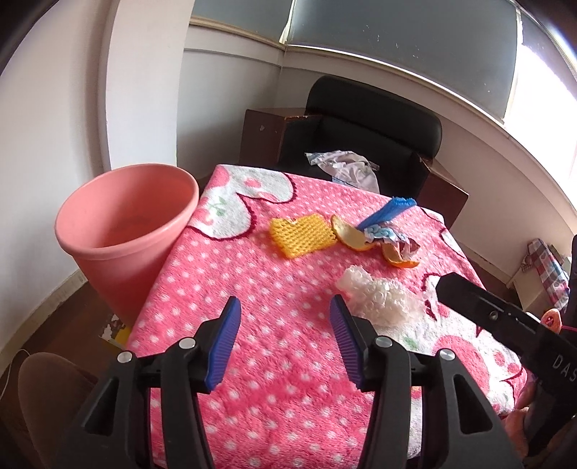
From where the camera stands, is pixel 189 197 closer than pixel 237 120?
Yes

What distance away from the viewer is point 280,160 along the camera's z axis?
33.80 inches

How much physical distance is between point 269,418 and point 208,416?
0.045 m

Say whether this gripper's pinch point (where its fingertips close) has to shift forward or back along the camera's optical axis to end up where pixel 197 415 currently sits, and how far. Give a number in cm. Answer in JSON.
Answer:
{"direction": "back", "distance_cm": 8.6}

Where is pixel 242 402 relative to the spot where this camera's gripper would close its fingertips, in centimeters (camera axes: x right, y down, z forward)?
(-3.3, 8.2, 0.1)

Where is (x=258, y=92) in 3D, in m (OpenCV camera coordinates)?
(-0.192, -1.025, 1.235)

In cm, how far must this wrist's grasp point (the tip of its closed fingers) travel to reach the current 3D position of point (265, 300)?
8.7

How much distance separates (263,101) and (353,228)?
4.753 ft

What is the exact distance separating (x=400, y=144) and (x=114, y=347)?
1.415m

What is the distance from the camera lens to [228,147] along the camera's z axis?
131.2cm

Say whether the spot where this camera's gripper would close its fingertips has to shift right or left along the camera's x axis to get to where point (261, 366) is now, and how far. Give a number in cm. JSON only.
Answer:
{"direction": "left", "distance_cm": 2.0}

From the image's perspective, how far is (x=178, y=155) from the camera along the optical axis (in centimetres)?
98.4

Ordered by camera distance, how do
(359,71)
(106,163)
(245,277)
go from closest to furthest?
(245,277) < (106,163) < (359,71)

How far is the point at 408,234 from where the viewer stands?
1.213 ft

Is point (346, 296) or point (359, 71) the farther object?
point (359, 71)

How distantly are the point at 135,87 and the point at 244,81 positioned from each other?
2.820ft

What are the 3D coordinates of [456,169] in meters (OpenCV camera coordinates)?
(1.097, -0.487, 1.063)

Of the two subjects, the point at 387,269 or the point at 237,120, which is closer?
the point at 387,269

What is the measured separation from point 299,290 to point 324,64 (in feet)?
4.965

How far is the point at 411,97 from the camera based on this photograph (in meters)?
0.963

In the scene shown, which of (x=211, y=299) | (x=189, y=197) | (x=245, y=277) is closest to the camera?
(x=211, y=299)

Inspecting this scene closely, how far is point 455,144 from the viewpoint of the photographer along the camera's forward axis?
98.5 centimetres

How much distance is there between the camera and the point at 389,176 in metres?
1.009

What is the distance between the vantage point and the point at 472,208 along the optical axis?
44.38 inches

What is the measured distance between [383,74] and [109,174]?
1449 mm

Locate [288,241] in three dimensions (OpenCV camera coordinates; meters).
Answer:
(0.002, -0.004, 0.266)

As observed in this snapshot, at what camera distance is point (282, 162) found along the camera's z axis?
865 mm
